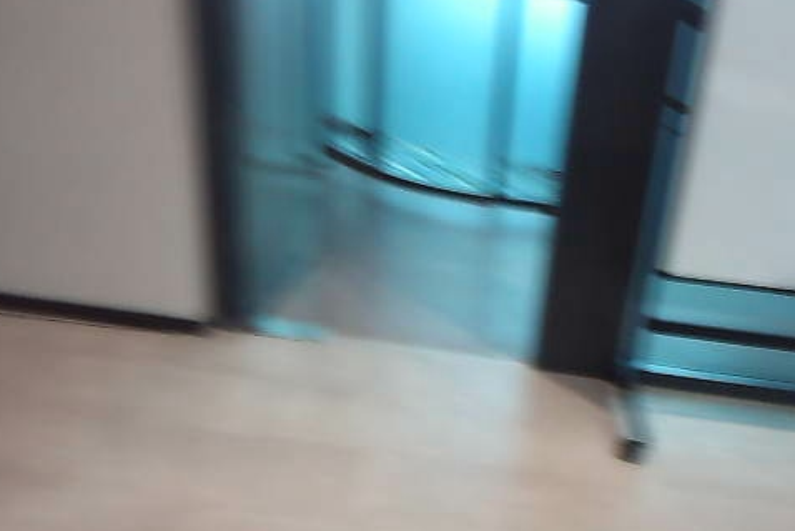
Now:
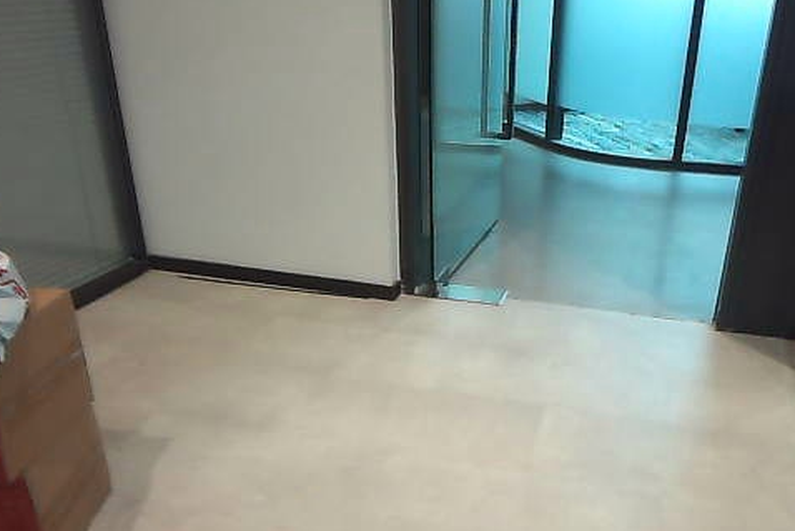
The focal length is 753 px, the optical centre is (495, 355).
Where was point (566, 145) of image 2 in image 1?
[389, 174]
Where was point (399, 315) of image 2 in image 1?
[209, 352]
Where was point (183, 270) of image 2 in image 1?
out of view
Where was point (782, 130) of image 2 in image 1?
[589, 185]
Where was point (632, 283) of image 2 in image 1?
[454, 319]
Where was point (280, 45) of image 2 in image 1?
[74, 60]
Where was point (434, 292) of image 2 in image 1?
[248, 326]
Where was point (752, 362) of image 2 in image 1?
[564, 399]
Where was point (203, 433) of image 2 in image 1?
out of view
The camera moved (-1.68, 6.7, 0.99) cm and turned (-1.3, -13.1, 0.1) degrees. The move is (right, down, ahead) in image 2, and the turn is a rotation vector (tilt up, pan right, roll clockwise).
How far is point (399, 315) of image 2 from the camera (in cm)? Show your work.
In image 1: (209, 352)
Lens distortion: small
Corrected for the turn = (209, 352) rotated by (1.3, 13.1, -0.1) degrees = (393, 336)
Shift in y = 336 − 315 = 21 px
Pixels from centre = 336 − 355 = -19 px
Depth = (focal length × move down − pixels from centre × move ahead) ÷ shift = (753 × 6.7 − (-19) × 0.99) ÷ 21 = (5045.1 − (-18.81)) ÷ 21 = 5063.91 ÷ 21 = 241.1 cm
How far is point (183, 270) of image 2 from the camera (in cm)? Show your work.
In image 1: out of view, so can't triangulate
Depth ≈ 271.1 cm
